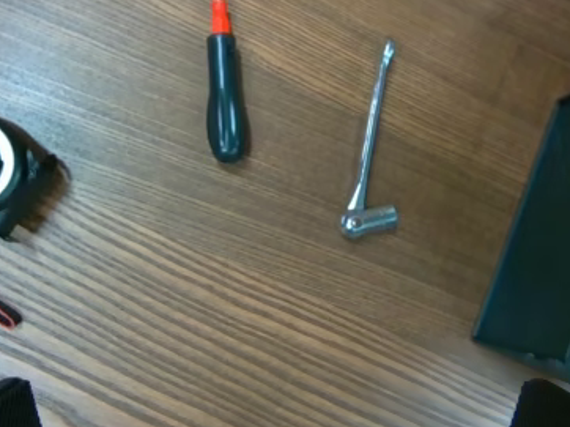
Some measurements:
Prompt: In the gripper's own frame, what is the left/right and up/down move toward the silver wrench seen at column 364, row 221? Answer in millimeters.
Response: right by 52 mm, then down by 65 mm

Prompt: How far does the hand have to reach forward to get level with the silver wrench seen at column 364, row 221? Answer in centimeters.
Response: 21.0 cm

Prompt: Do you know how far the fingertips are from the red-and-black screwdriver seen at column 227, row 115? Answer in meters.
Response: 0.222 m

